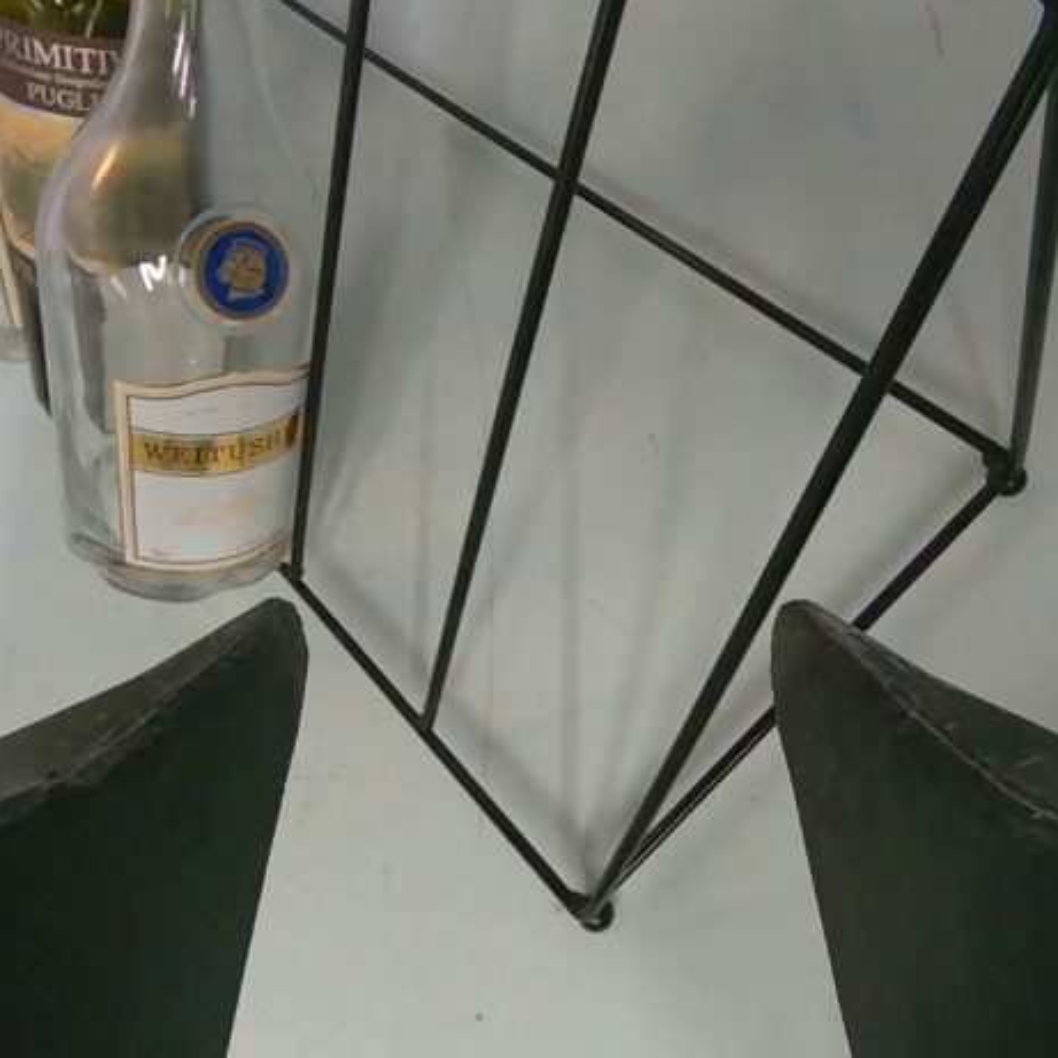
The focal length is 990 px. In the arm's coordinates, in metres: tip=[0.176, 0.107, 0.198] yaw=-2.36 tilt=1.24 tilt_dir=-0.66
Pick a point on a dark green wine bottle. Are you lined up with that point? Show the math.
Dark green wine bottle: pixel (47, 1)
Spot straight below the gripper: (763, 743)
Offset right in the picture ~ -0.171 m
Offset up in the picture ~ 0.216 m
Picture right, in the arm's axes = (cos(yaw), sin(yaw)) = (cos(-2.36), sin(-2.36)) = (-0.710, -0.704)
Picture up, in the arm's axes = (-sin(yaw), cos(yaw)) = (0.704, -0.710)
Move = offset right * picture right + offset up * picture up = -0.171 * (-0.710, -0.704) + 0.216 * (0.704, -0.710) = (0.273, -0.033) m
Target = tip + move = (0.176, 0.107) + (0.273, -0.033) = (0.449, 0.074) m
Length of the move = sqrt(0.273**2 + (-0.033)**2) = 0.275 m
Lined up (within 0.02 m)? 0.275 >= 0.02, so no
